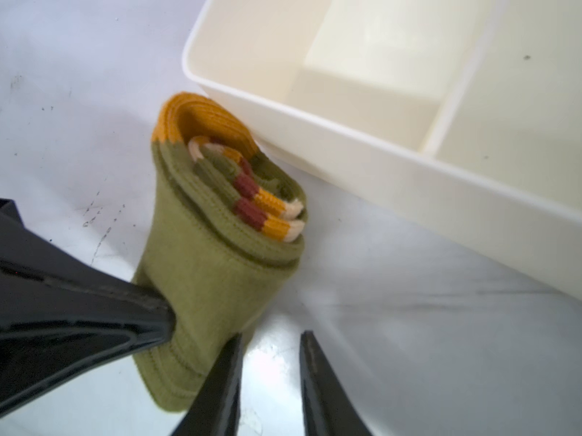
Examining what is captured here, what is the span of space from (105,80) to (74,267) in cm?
17.0

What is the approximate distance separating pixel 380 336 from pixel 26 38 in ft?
1.298

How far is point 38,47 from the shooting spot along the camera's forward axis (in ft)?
0.690

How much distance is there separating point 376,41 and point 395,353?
13.5 cm

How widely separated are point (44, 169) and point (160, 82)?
13.2 centimetres

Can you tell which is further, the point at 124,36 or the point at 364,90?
the point at 124,36

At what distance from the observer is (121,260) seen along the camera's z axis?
0.155 metres

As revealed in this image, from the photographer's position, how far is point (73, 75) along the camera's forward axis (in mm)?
190

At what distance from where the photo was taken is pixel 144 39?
170 mm

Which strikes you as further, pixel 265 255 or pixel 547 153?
pixel 547 153

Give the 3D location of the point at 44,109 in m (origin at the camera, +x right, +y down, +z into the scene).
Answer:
(-0.224, -0.092, 0.197)

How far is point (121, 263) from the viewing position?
155 mm

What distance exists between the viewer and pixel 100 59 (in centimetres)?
18.2

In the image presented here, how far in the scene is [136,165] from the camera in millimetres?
159

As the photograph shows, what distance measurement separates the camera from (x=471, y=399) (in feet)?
0.337

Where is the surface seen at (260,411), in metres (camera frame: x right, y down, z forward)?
(-0.015, 0.089, 0.123)

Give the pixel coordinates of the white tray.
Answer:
(419,189)

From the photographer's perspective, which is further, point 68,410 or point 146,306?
point 68,410
